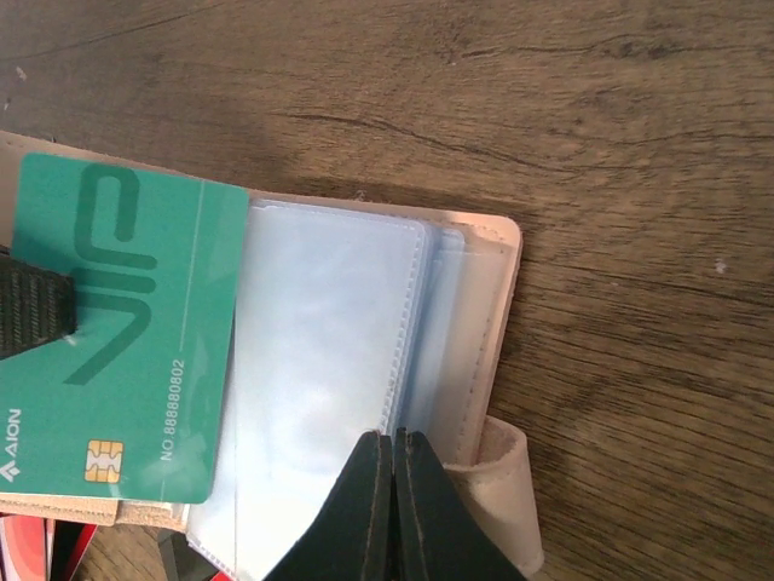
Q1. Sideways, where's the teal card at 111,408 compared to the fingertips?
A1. 7.0 cm left

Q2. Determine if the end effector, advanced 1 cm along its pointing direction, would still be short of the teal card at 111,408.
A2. Yes

